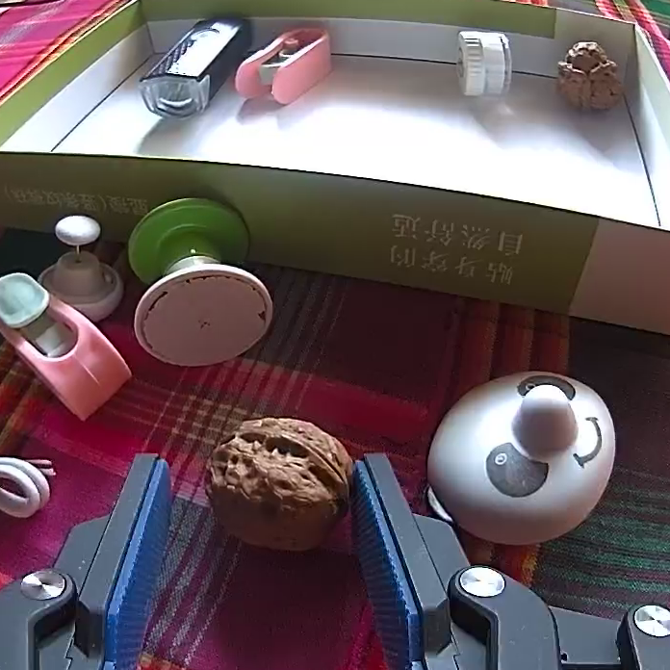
Which is narrower when measured in real life, the walnut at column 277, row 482 or the small white knob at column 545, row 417?
The small white knob
Seen from the wrist camera, is moving the walnut toward the small white knob a move to the right or to the left?
Right
The green-edged white box at column 438, row 195 is the destination. Which way should the walnut be pushed: left or right?
Right
